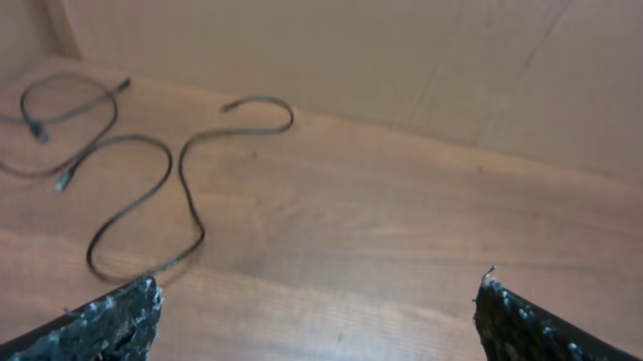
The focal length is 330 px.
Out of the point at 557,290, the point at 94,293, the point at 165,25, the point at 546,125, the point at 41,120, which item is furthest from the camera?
the point at 546,125

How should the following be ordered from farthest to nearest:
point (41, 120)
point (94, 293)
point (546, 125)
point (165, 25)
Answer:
point (546, 125), point (165, 25), point (41, 120), point (94, 293)

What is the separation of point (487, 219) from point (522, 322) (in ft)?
1.71

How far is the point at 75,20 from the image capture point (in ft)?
1.94

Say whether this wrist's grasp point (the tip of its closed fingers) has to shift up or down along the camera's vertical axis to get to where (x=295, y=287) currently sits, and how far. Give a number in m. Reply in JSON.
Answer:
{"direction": "down", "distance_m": 0.099}

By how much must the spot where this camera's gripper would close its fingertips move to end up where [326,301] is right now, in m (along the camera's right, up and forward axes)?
(0.005, -0.114, 0.305)

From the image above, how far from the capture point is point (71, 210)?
1.385 ft

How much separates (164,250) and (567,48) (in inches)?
26.95

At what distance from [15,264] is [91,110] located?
287 mm

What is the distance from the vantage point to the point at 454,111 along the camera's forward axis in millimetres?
634

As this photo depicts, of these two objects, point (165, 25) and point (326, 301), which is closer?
point (326, 301)

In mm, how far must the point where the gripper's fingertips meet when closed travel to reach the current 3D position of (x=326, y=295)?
329

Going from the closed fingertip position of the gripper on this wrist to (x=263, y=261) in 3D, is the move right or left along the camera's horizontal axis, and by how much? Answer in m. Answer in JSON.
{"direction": "left", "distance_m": 0.075}

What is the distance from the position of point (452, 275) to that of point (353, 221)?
15.9cm

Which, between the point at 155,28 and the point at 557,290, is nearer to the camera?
the point at 557,290

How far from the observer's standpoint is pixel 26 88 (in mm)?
559

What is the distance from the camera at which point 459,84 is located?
59.4 cm

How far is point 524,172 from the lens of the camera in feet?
2.12

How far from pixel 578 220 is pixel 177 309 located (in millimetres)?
663

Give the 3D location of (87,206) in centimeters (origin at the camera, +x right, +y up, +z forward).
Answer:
(-31.3, -3.3, 43.1)

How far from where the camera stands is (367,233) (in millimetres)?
481

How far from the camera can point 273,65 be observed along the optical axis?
60.9cm

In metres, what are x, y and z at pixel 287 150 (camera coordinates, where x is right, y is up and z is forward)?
(-0.060, 0.052, 0.568)

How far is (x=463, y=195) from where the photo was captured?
1.870 feet

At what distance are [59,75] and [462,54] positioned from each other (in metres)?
0.73

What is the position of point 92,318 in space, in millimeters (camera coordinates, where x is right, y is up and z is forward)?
(-48, -29, 68)

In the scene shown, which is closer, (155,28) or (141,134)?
(141,134)
